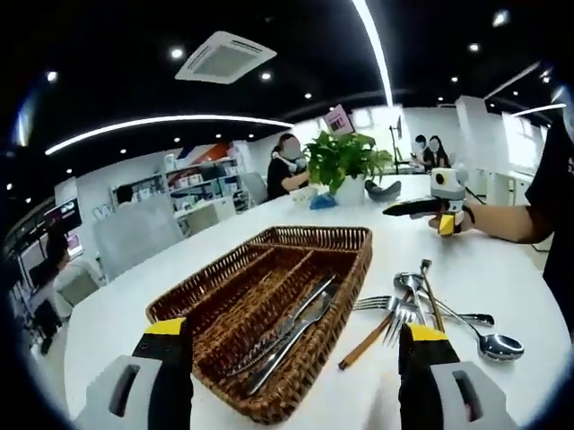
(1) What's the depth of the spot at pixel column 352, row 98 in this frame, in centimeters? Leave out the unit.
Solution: 342.4
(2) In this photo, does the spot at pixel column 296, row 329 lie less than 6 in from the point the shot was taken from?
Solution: no
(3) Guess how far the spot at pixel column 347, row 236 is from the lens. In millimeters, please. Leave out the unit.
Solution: 374
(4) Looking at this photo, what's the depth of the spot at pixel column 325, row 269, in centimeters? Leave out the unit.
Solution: 31.0
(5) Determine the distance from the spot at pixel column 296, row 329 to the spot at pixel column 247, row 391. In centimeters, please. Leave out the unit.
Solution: 9.7
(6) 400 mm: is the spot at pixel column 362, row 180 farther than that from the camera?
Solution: yes
